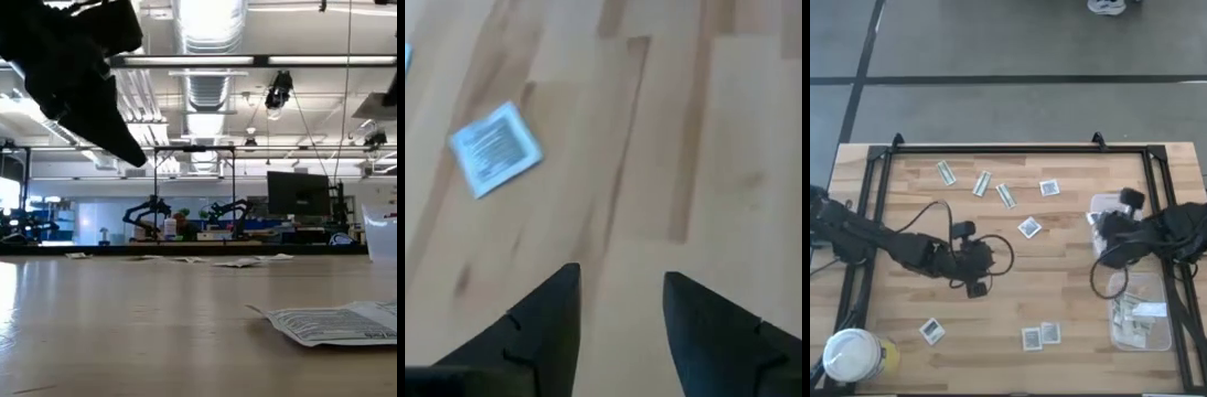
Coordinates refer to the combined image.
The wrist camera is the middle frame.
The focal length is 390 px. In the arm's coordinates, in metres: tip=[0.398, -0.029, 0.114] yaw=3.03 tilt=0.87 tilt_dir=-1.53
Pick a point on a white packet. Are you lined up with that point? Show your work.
White packet: at (496, 147)
Spot straight below the gripper: (640, 353)
Offset right in the image ≈ -0.089 m
Offset up in the image ≈ 0.138 m
Image right, in the arm's axes = (cos(yaw), sin(yaw)) = (cos(3.03), sin(3.03)) = (-0.994, 0.111)
Image up, in the arm's axes = (-sin(yaw), cos(yaw)) = (-0.111, -0.994)
Move = offset right × image right + offset up × image up = -0.089 × (-0.994, 0.111) + 0.138 × (-0.111, -0.994) = (0.073, -0.147) m
New position = tip + move = (0.398, -0.029) + (0.073, -0.147) = (0.471, -0.176) m
Length of the move = √(0.073² + (-0.147)²) = 0.164 m
Lined up (within 0.02 m)? 0.164 ≥ 0.02, so no
